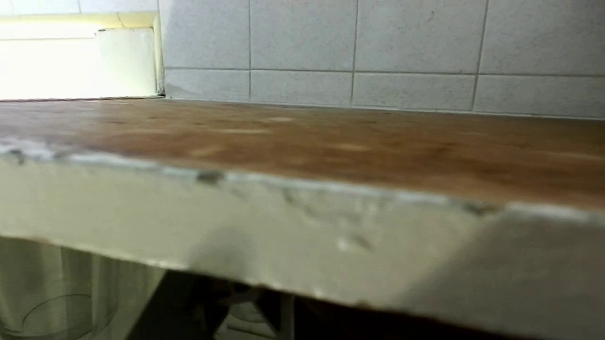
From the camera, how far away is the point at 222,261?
0.213 ft

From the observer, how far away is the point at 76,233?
2.90 inches

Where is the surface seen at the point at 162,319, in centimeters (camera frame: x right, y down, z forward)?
(-3.4, 3.6, 8.3)

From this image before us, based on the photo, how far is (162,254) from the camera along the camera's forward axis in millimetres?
68

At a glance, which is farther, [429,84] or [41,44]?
[41,44]

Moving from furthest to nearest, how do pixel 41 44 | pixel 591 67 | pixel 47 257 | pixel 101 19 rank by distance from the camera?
1. pixel 41 44
2. pixel 101 19
3. pixel 591 67
4. pixel 47 257

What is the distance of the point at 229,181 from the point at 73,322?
25.6cm

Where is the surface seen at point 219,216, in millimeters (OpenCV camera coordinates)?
(-16, 8, 63)

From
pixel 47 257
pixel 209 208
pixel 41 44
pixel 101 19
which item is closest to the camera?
pixel 209 208

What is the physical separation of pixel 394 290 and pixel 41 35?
0.585 meters

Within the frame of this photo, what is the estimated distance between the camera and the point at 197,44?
0.380m

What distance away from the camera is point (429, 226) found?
0.053 metres

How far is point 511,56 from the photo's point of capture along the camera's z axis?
0.298 metres

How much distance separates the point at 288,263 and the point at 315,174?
0.65 inches

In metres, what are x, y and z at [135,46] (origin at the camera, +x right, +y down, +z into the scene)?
(-0.196, -0.145, 0.403)

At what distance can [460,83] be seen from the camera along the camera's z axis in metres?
0.313

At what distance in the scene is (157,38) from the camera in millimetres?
392

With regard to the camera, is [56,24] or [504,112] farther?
[56,24]

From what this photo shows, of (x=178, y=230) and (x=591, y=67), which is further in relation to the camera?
(x=591, y=67)

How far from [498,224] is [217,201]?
0.148 ft

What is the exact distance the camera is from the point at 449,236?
2.06 inches

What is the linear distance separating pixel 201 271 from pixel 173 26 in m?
0.385

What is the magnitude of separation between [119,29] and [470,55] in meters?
0.381
